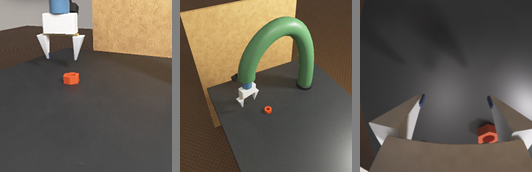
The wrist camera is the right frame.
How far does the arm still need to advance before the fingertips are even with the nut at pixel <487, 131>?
1.2 centimeters
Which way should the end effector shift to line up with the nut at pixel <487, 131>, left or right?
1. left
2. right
2
